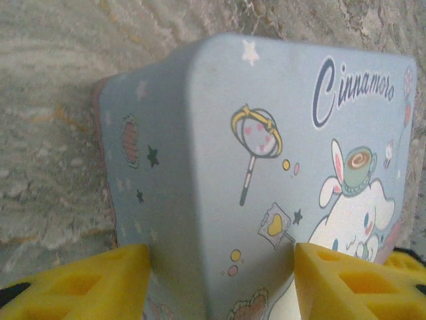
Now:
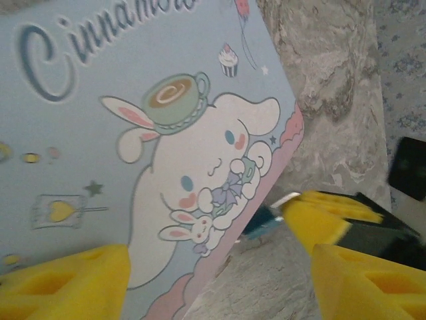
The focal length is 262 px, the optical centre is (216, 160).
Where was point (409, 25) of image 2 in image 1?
out of view
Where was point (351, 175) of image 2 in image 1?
hidden
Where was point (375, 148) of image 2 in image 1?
[409, 203]
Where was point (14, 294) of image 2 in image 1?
on the gripper
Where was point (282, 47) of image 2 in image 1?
hidden
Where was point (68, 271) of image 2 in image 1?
on the gripper
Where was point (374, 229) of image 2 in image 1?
out of view
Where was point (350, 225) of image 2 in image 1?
out of view
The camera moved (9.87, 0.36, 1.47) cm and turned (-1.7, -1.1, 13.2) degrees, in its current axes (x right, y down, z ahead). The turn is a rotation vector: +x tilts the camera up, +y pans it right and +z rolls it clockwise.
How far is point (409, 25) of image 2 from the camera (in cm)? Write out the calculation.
Same point in image 1: out of view, so can't triangulate
Depth ~ 50.7 cm
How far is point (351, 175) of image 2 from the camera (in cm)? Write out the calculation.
Same point in image 1: hidden, so can't triangulate
Depth ~ 41.6 cm
